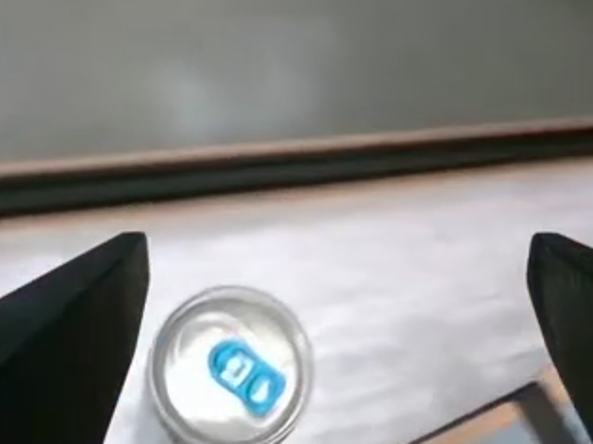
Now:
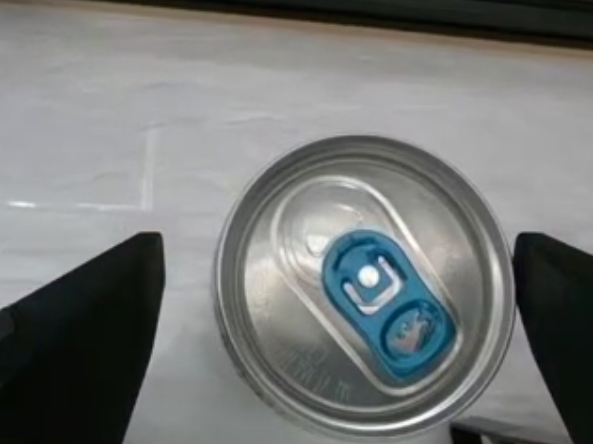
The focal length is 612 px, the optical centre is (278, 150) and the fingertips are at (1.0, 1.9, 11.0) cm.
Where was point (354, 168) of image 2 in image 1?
[219, 306]
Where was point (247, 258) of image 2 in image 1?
[165, 370]
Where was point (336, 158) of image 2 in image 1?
[207, 304]
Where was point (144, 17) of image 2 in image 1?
[43, 229]
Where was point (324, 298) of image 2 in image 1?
[212, 381]
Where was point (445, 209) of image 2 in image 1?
[271, 319]
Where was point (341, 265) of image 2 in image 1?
[218, 360]
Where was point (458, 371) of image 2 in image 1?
[290, 407]
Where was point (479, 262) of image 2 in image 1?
[293, 344]
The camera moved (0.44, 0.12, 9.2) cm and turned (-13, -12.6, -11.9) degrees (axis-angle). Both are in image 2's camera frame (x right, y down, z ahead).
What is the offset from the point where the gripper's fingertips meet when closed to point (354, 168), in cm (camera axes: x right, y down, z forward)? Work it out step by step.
Same point in image 1: (219, 306)
Lens distortion: small, but the parallax is too slight for a reliable depth
Depth by eye ≈ 10.7 cm
Right of the camera = (x − centre x) × depth / focal length = (354 − 278) × 10.7 / 612 = 1.3 cm
Down from the camera = (y − centre y) × depth / focal length = (168 − 150) × 10.7 / 612 = 0.3 cm
Offset = (right, down, depth) − fingertips = (1.3, 0.3, 10.7) − (1.0, 1.9, 11.0) = (0.3, -1.6, -0.3) cm
If I closed now, would that point be between the fingertips? maybe
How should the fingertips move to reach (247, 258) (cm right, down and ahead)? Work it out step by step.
Same point in image 1: (165, 370)
Lens distortion: small
Without the rotation = (165, 370) rotated by (13, 12.6, 11.9) degrees = (277, 208)
Parallax in y = 208 − 258 = -50 px
Pixels from centre = 208 − 150 = 58 px
Depth = (focal length × move down − pixels from centre × move ahead) / parallax = (612 × 0.12 − 58 × 9.2) / (-50) = (73.44 − 533.6) / (-50) = -460.16 / (-50) = 9.2 cm
Right of the camera = (x − centre x) × depth / focal length = (247 − 278) × 9.2 / 612 = -0.5 cm
Down from the camera = (y − centre y) × depth / focal length = (258 − 150) × 9.2 / 612 = 1.6 cm
Offset = (right, down, depth) − fingertips = (-0.5, 1.6, 9.2) − (1.0, 1.9, 11.0) = (-1.5, -0.3, -1.8) cm
If I closed now, would that point be between the fingertips? yes
